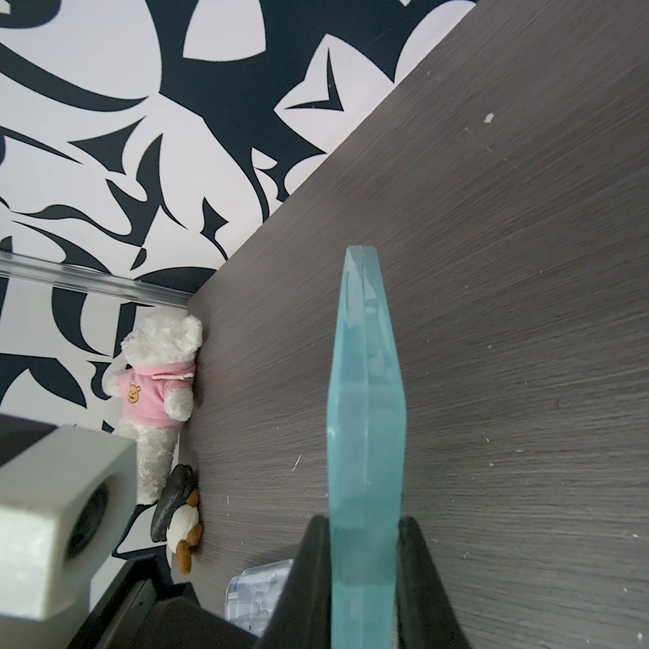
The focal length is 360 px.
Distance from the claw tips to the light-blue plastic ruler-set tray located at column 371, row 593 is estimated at 19 millimeters.
